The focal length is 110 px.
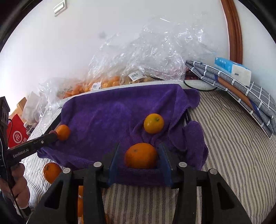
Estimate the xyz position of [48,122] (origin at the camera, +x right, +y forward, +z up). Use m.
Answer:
(-0.365, 0.308, -0.020)

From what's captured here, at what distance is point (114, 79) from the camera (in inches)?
14.17

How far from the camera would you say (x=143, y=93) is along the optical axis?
259mm

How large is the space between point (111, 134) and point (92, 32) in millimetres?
439

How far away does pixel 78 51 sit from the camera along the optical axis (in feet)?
1.191

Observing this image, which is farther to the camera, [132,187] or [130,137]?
[130,137]

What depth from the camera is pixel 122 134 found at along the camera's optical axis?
18.9 cm

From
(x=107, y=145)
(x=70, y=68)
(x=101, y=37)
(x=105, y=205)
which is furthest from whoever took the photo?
(x=70, y=68)

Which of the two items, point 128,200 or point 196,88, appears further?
point 196,88

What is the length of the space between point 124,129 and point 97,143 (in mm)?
59

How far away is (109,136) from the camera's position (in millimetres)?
192

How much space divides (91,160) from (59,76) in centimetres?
54.9

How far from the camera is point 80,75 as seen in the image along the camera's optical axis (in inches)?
16.97

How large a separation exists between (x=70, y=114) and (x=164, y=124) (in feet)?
0.886

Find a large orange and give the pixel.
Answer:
(141,155)

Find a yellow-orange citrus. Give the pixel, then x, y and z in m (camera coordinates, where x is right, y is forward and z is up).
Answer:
(153,123), at (0.022, 0.164, -0.010)

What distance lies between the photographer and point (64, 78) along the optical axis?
0.349m

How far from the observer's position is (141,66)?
303 mm

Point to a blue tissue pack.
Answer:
(233, 69)

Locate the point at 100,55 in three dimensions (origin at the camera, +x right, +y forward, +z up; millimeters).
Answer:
(-165, 367, 257)
